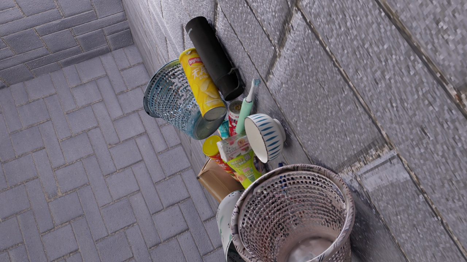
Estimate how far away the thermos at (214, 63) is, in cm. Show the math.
Opposite edges: (191, 19), (238, 96)
Actual span parallel to the image plane ~ 24.8 cm
Span in pixels = sqrt((238 - 191)**2 + (96 - 19)**2) = 90 px
Focal length ~ 330 px
Distance from the camera = focal length * actual span / span in pixels = 330 * 24.8 / 90 = 90.9 cm
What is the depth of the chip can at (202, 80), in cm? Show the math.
Opposite edges: (185, 49), (218, 119)
Actual span parallel to the image plane ~ 21.6 cm
Span in pixels = sqrt((218 - 185)**2 + (119 - 49)**2) = 77 px
Distance from the camera = focal length * actual span / span in pixels = 330 * 21.6 / 77 = 92.6 cm
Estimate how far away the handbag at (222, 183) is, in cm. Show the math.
Opposite edges: (208, 158), (242, 188)
Actual span parallel to the image plane ~ 16.8 cm
Span in pixels = sqrt((242 - 208)**2 + (188 - 158)**2) = 45 px
Distance from the camera = focal length * actual span / span in pixels = 330 * 16.8 / 45 = 123.2 cm
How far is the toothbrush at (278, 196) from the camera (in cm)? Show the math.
Opposite edges: (253, 194), (304, 196)
Actual span parallel to the image plane ~ 13.6 cm
Span in pixels = sqrt((304 - 253)**2 + (196 - 194)**2) = 51 px
Distance from the camera = focal length * actual span / span in pixels = 330 * 13.6 / 51 = 88.0 cm
